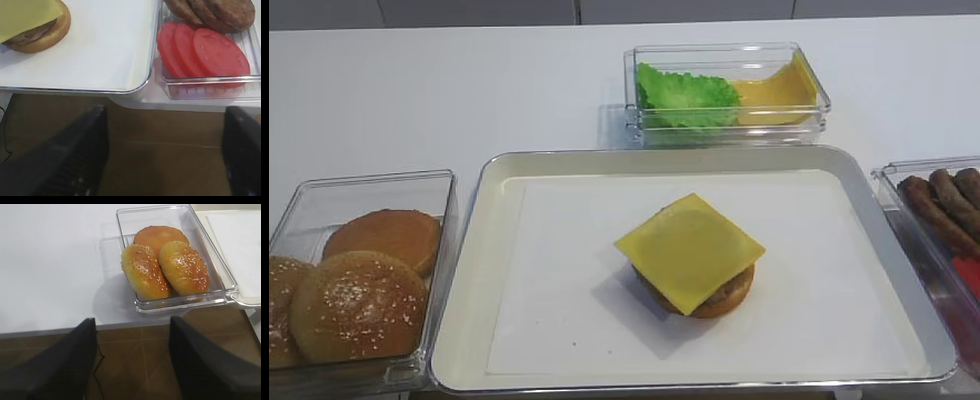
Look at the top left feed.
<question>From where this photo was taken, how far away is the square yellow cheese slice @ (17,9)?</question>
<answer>Around 36.3 centimeters.</answer>
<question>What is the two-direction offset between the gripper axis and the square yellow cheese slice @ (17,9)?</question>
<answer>18.6 centimeters left; 0.3 centimeters up.</answer>
